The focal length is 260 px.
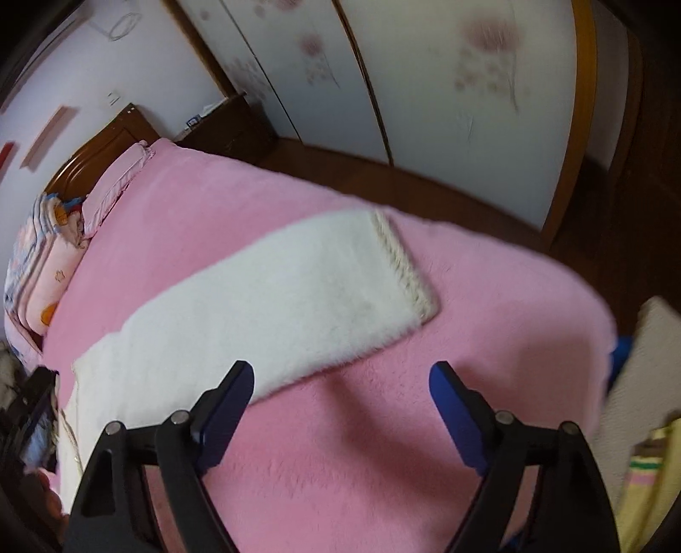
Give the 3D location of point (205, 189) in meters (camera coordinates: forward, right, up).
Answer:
(0.407, -0.251, 0.191)

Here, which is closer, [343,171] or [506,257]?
[506,257]

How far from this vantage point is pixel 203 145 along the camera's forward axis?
119.1cm

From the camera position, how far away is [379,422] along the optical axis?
0.478 feet

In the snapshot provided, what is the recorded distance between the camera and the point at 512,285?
0.163 metres

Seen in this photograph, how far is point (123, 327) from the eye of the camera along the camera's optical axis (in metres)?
0.297

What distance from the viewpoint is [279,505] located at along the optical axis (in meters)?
0.136

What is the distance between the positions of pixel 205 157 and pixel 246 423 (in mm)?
645

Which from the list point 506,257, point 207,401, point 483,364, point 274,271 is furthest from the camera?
point 274,271

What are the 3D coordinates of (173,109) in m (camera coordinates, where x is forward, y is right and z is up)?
(1.162, -1.154, 1.257)

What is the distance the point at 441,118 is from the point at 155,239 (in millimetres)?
847

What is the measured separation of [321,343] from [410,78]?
2.724 feet

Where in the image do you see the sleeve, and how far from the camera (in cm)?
[290,294], 21.1 cm

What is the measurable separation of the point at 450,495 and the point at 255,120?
6.080 feet

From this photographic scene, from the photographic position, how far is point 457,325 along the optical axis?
162 millimetres

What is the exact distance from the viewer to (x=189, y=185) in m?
0.464

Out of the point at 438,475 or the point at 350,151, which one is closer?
the point at 438,475

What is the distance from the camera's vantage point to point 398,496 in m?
0.116
